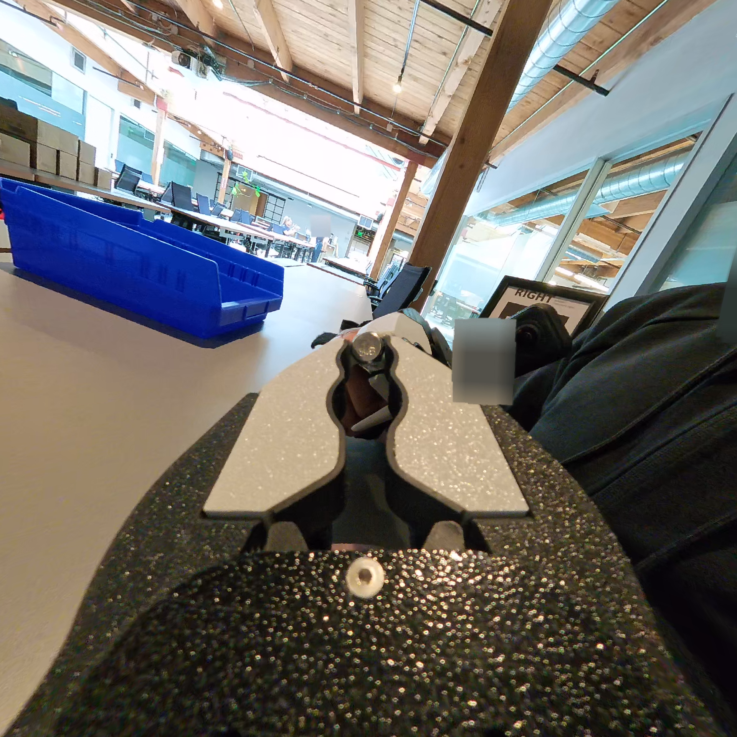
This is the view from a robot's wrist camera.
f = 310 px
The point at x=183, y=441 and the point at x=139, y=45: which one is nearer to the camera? the point at x=183, y=441
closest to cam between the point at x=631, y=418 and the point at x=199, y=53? the point at x=631, y=418
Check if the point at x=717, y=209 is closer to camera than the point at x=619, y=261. yes
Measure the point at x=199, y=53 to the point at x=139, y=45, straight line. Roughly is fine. 1.4 m
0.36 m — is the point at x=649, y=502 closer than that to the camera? yes
